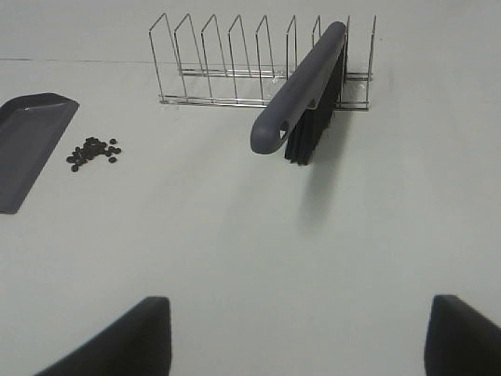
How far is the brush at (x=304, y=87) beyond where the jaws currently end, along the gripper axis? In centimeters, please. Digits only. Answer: 38
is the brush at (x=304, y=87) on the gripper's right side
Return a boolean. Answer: True
